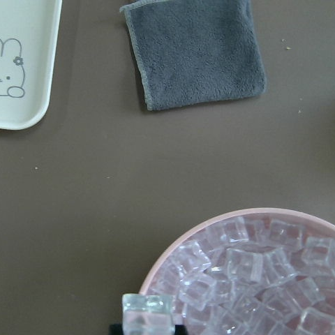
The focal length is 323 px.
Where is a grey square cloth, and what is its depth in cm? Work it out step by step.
Location: (196, 48)
Opposite edges: (134, 57), (256, 40)
Size in the image = √((256 − 134)² + (57 − 40)²) = 123 px
Real size ≈ 12.3 cm
Depth = focal length × real size ÷ size in the image = 323 × 12.3 ÷ 123 = 32.3 cm
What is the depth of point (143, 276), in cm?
32.2
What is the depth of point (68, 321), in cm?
32.1
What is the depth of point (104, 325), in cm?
31.9
